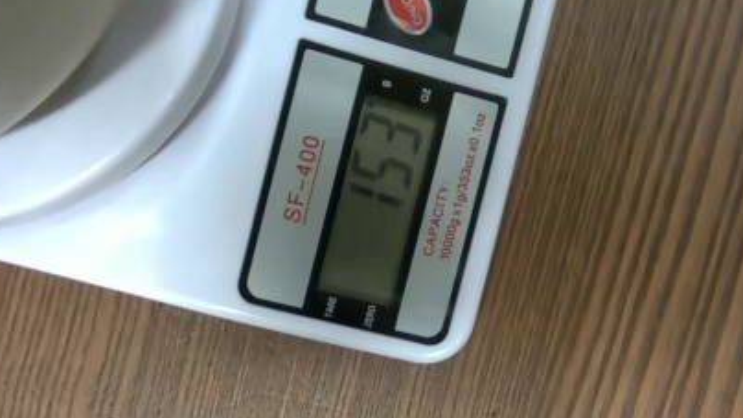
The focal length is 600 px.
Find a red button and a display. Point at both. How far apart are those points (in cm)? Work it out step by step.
Red button: pixel (407, 2), depth ~ 15.2 cm
Display: pixel (390, 148), depth ~ 15.4 cm
Difference across the image ~ 3.7 cm
Depth difference = 15.4 - 15.2 = 0.2 cm
Total distance = sqrt(difference across the image**2 + depth difference**2) = sqrt(3.7**2 + 0.2**2) = 3.7 cm
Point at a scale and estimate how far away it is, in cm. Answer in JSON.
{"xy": [252, 175], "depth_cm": 15.0}
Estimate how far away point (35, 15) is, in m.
0.086
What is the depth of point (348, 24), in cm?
15.1
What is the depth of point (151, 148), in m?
0.144
